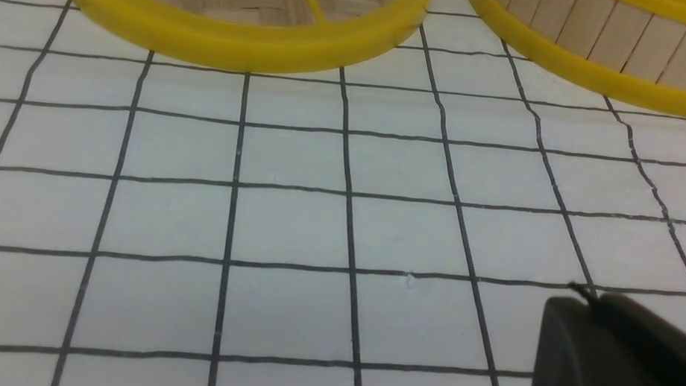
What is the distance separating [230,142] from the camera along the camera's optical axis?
0.296 meters

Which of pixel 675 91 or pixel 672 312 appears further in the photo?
pixel 675 91

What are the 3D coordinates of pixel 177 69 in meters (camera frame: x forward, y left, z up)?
(0.323, 0.080, 0.060)

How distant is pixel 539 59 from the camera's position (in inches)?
14.79

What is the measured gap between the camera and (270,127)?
306 millimetres

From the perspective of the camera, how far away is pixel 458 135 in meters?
0.325

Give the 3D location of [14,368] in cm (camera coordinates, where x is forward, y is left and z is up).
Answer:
(21.3, 10.4, -5.6)

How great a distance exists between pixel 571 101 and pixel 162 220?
22.2 cm

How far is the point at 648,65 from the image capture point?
0.351 metres

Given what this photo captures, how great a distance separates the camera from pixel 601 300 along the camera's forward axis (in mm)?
113

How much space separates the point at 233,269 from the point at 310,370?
4.9 cm

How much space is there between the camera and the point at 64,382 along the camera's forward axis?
0.212m

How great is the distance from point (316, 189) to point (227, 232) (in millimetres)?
44

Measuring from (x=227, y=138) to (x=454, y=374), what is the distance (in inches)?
5.46

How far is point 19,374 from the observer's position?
21.2 centimetres

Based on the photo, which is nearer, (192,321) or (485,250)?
(192,321)

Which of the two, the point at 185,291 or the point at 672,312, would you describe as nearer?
the point at 185,291

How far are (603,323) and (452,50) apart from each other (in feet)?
0.944

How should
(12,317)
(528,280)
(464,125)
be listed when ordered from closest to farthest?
(12,317) → (528,280) → (464,125)

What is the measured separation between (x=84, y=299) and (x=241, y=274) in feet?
0.181

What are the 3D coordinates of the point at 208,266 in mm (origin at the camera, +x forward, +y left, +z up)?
(250, 50, -27)

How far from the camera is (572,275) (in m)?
0.278

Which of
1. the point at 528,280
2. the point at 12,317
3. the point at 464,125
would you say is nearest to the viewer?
the point at 12,317
